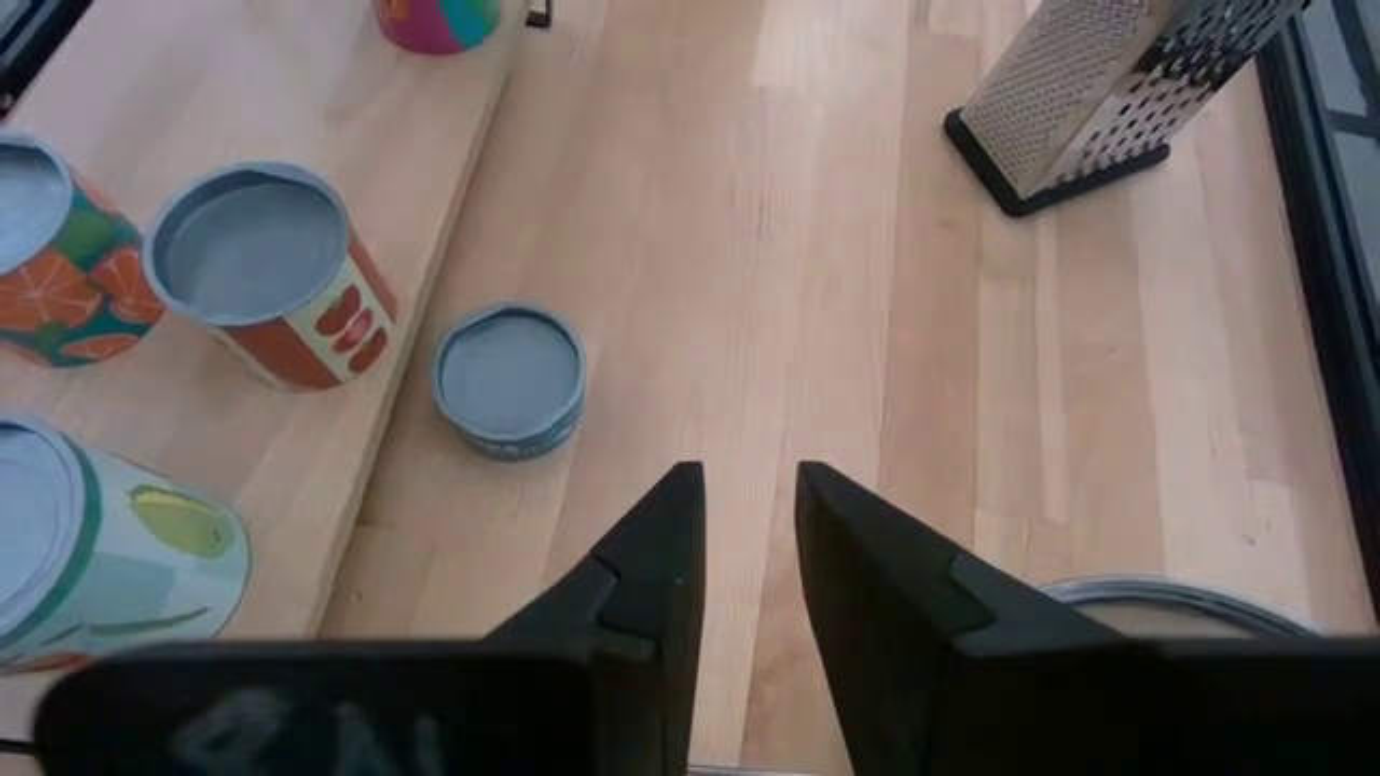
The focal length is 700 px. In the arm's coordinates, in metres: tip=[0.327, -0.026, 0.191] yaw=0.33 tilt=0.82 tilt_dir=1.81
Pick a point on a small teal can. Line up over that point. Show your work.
Small teal can: pixel (509, 382)
Going straight down, the gripper lands at: (666, 642)
Gap right in the picture ≈ -0.071 m
Gap up in the picture ≈ 0.101 m
Picture right, in the arm's axes = (cos(yaw), sin(yaw)) = (cos(0.33), sin(0.33)) = (0.946, 0.324)
Picture up, in the arm's axes = (-sin(yaw), cos(yaw)) = (-0.324, 0.946)
Move = gap right · picture right + gap up · picture up = -0.071 · (0.946, 0.324) + 0.101 · (-0.324, 0.946) = (-0.100, 0.073) m
Target = tip + move = (0.327, -0.026) + (-0.100, 0.073) = (0.227, 0.047) m
Length of the move = √((-0.100)² + 0.073²) = 0.124 m
Lined up to begin with (within 0.02 m)? 0.124 ≥ 0.02, so no
